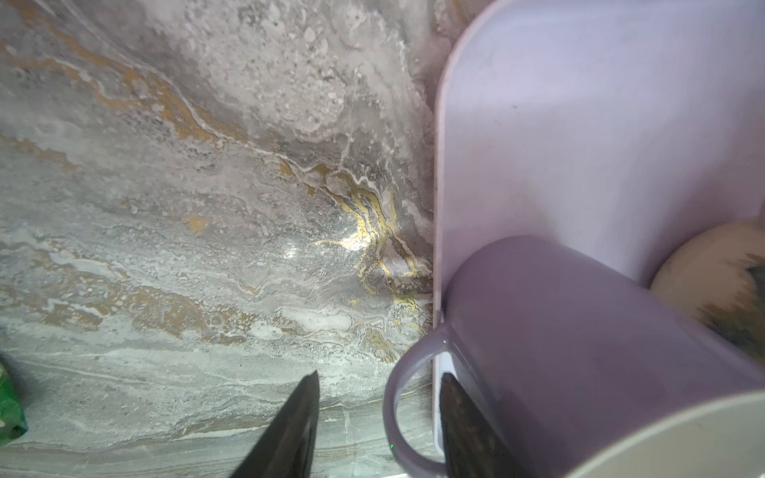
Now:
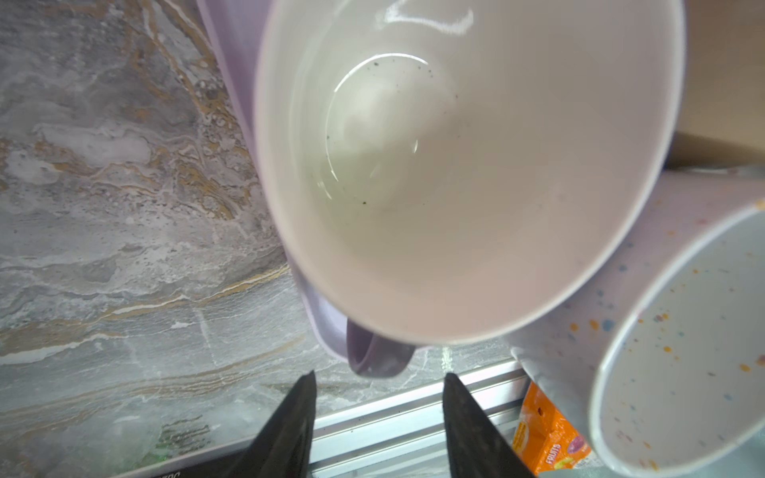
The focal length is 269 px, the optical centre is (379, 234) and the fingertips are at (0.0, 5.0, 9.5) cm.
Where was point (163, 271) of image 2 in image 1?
[332, 390]
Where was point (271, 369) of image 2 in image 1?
[384, 447]
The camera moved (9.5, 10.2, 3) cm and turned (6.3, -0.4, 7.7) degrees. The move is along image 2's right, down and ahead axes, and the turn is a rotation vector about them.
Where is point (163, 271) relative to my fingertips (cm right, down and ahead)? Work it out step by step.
Same point in image 1: (332, 390)
Lens distortion: small
Corrected for the turn = (332, 390) rotated by (-6.3, 0.4, -7.7) degrees = (355, 437)
Disparity in x = 355 - 163 = 192 px
Pixels from centre = 355 - 379 = -24 px
Depth = (focal length * move right - pixels from centre * move ahead) / disparity = (269 * 9.5 - (-24) * 3) / 192 = (2555.5 - (-72)) / 192 = 2627.5 / 192 = 13.7 cm
Right of the camera = (x - centre x) * depth / focal length = (163 - 379) * 13.7 / 269 = -11.0 cm
Down from the camera = (y - centre y) * depth / focal length = (271 - 234) * 13.7 / 269 = 1.9 cm
Offset = (right, down, depth) - fingertips = (-11.0, 1.9, 13.7) - (0.0, 5.0, 9.5) = (-11.0, -3.1, 4.2) cm
Between the fingers? no
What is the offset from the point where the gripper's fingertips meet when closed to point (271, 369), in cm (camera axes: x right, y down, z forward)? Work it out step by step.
Same point in image 1: (384, 447)
Lens distortion: small
Corrected for the turn = (384, 447) rotated by (-6.3, 0.4, -7.7) degrees = (420, 497)
Disparity in x = 420 - 271 = 149 px
Pixels from centre = 420 - 379 = 41 px
Depth = (focal length * move right - pixels from centre * move ahead) / disparity = (269 * 9.5 - 41 * 3) / 149 = (2555.5 - 123) / 149 = 2432.5 / 149 = 16.3 cm
Right of the camera ≈ -6.6 cm
Down from the camera ≈ 7.7 cm
Offset = (right, down, depth) - fingertips = (-6.6, 7.7, 16.3) - (0.0, 5.0, 9.5) = (-6.6, 2.7, 6.8) cm
Between the fingers? no
